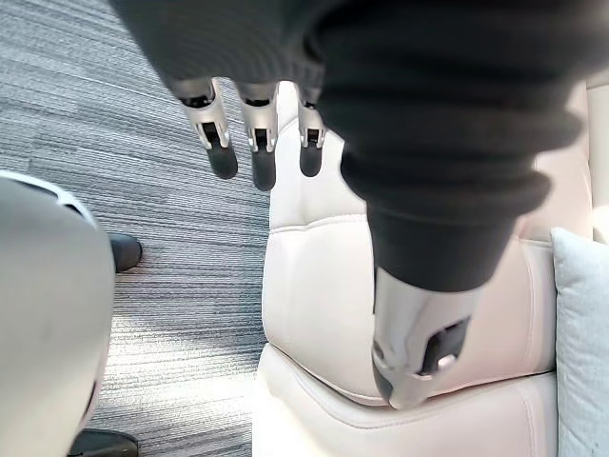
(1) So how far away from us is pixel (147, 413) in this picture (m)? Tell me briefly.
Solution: The depth of pixel (147, 413) is 0.53 m.
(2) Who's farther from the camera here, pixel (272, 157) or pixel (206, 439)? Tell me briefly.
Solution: For pixel (272, 157) versus pixel (206, 439), the deeper object is pixel (206, 439).
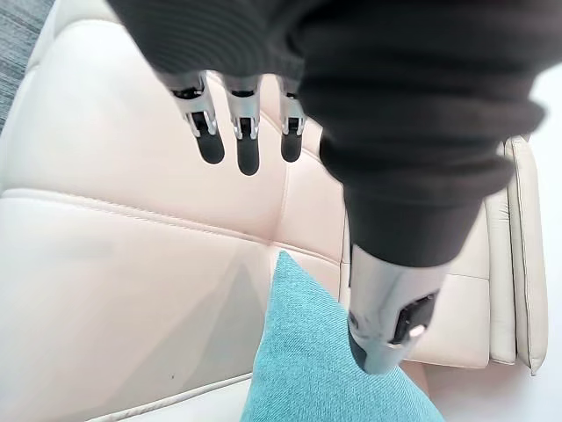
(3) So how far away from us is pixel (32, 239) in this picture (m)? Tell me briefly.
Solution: The depth of pixel (32, 239) is 0.21 m.
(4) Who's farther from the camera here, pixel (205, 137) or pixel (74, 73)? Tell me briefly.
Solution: For pixel (205, 137) versus pixel (74, 73), the deeper object is pixel (74, 73).
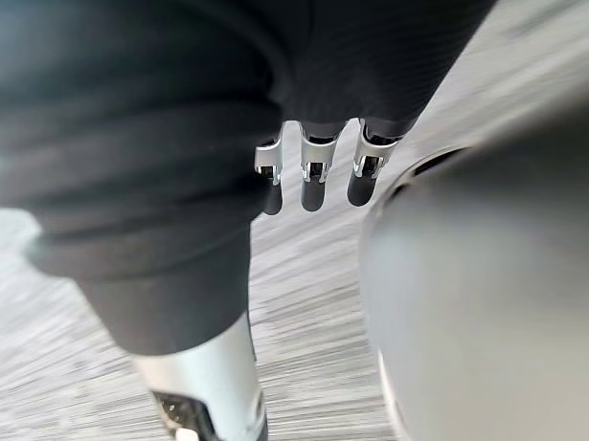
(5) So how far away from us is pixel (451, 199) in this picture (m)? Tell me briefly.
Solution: The depth of pixel (451, 199) is 0.22 m.
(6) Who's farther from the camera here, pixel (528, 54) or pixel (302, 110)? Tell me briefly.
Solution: For pixel (528, 54) versus pixel (302, 110), the deeper object is pixel (528, 54).
